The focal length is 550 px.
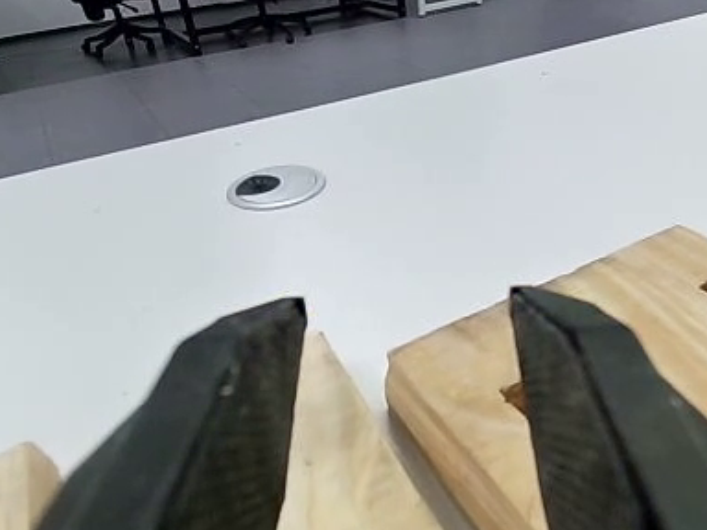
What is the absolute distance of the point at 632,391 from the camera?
63 mm

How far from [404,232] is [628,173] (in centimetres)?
15.0

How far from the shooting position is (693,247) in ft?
0.683

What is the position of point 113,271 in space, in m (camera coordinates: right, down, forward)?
(-0.122, 0.004, 0.290)

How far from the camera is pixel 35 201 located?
368 millimetres

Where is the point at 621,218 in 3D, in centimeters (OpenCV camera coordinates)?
(14.4, -2.5, 29.4)

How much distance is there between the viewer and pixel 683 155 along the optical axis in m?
0.354

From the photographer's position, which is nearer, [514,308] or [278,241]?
[514,308]

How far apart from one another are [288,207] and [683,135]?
0.905 ft

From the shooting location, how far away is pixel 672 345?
169mm

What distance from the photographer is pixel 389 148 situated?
0.401 m

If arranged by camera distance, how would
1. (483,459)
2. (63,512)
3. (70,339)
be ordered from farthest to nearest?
(70,339)
(483,459)
(63,512)

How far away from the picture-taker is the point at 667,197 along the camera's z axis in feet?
1.011

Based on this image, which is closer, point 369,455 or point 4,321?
point 369,455

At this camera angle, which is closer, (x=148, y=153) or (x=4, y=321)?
(x=4, y=321)

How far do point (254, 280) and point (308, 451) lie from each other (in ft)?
0.419

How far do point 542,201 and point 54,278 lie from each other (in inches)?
10.41

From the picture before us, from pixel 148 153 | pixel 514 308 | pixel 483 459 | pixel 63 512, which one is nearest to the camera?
pixel 63 512

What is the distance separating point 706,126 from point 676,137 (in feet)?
0.105

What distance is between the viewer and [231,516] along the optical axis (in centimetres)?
6.5

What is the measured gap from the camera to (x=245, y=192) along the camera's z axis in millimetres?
355

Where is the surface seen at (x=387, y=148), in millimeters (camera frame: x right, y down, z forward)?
(25, -84, 401)

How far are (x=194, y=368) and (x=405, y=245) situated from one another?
0.742 ft
